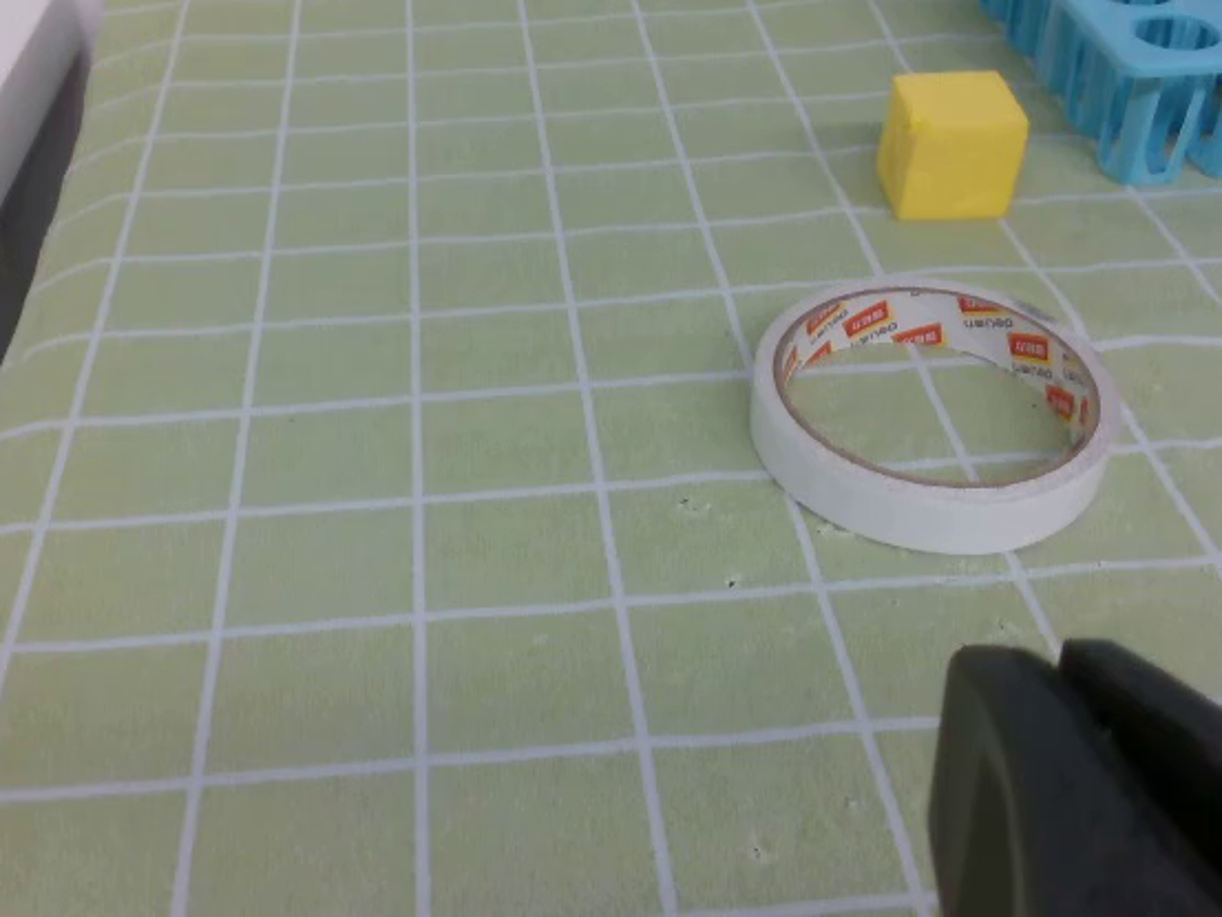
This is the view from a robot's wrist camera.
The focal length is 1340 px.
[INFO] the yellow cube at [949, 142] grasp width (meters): 0.05
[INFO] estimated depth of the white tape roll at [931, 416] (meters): 0.38
